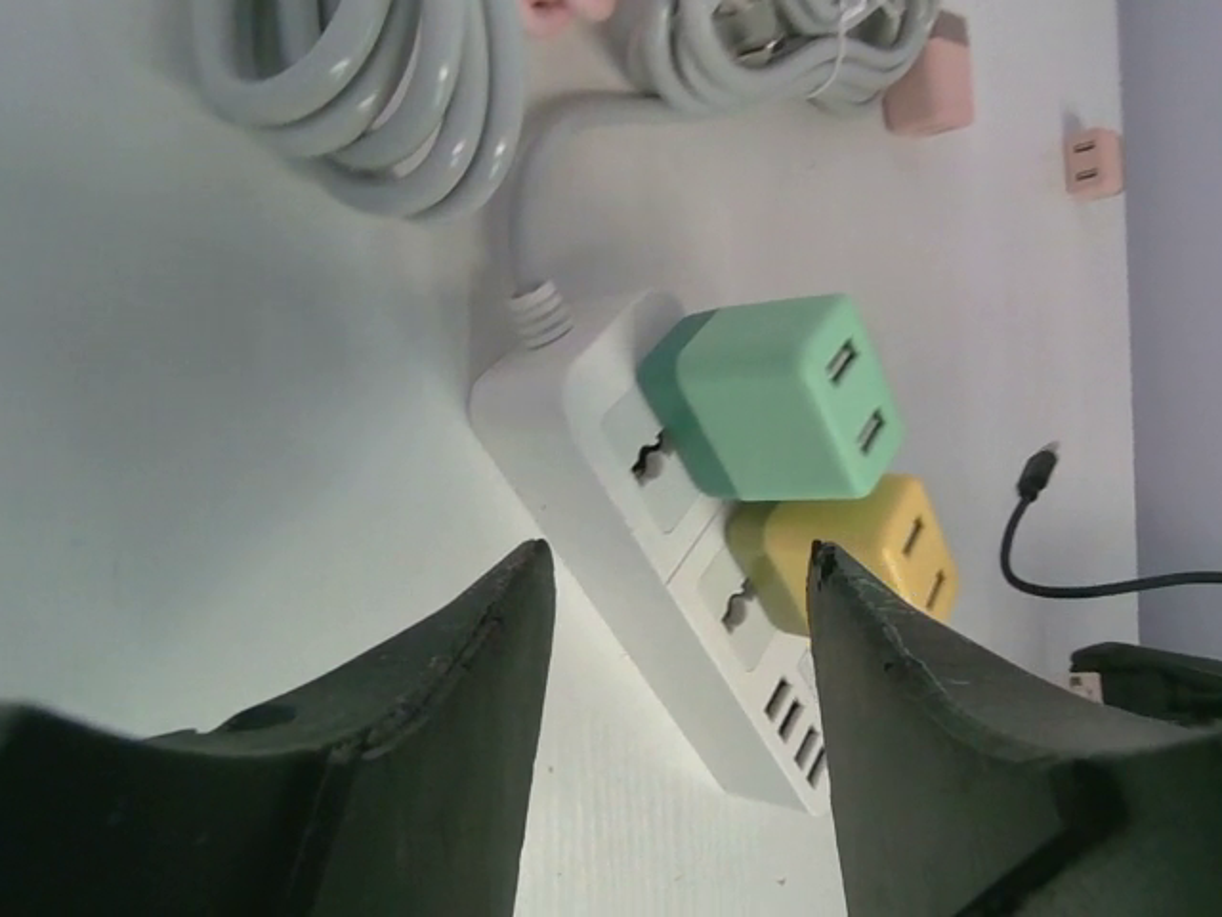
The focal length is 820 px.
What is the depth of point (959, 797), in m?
0.06
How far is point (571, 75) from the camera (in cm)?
21.4
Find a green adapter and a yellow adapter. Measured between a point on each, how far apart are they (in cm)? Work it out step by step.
Green adapter: at (764, 390), depth: about 16.3 cm
Yellow adapter: at (883, 526), depth: about 18.3 cm
Offset in the image plane: about 4.0 cm
Depth offset = 18.3 - 16.3 = 2.0 cm
Distance = sqrt(offset in the image plane^2 + depth offset^2) = sqrt(4.0^2 + 2.0^2) = 4.5 cm
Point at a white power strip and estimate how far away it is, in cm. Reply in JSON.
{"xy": [568, 428], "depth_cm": 17.1}
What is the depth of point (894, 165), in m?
0.35
